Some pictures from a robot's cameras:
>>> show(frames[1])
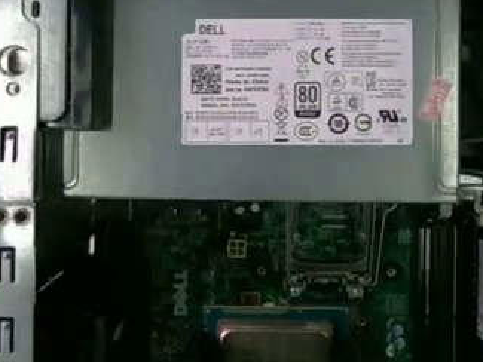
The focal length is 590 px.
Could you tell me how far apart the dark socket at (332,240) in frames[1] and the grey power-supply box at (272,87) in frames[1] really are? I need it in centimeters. 16.8 cm
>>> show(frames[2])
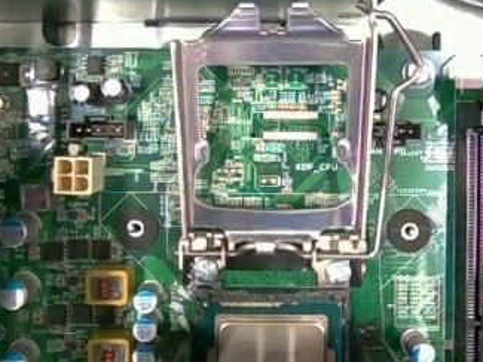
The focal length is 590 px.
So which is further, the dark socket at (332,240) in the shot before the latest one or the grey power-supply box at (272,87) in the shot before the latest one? the dark socket
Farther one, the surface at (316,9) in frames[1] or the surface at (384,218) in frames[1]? the surface at (384,218) in frames[1]
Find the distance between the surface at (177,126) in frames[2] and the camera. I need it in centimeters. 14.5 cm
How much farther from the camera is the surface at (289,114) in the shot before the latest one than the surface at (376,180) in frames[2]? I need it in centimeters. 3.5 cm
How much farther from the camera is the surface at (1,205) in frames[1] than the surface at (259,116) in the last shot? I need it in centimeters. 2.4 cm
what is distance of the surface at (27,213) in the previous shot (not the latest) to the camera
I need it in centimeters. 18.6 cm
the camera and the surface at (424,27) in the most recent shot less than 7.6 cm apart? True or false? false
